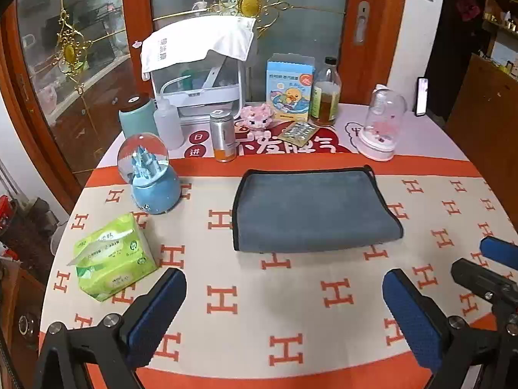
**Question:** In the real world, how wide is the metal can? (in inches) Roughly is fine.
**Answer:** Roughly 2 inches

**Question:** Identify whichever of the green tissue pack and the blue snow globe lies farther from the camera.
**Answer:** The blue snow globe

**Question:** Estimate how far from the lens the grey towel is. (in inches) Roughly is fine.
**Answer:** Roughly 17 inches

